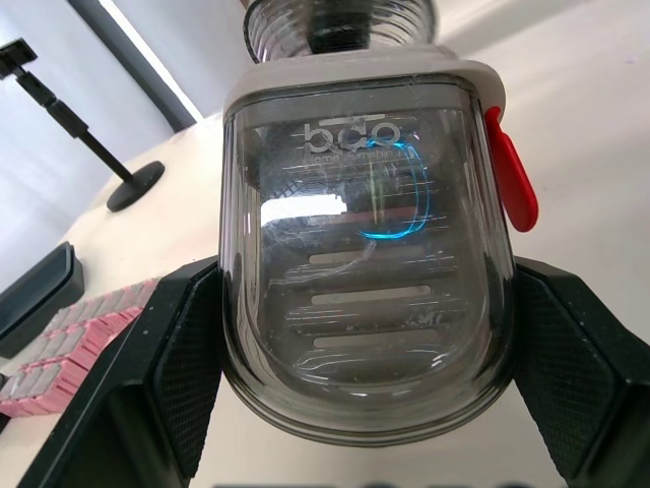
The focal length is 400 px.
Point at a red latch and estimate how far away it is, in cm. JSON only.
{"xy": [515, 188], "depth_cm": 9.8}
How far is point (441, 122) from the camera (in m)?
0.088
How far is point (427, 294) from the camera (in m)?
0.082
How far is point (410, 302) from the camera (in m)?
0.082
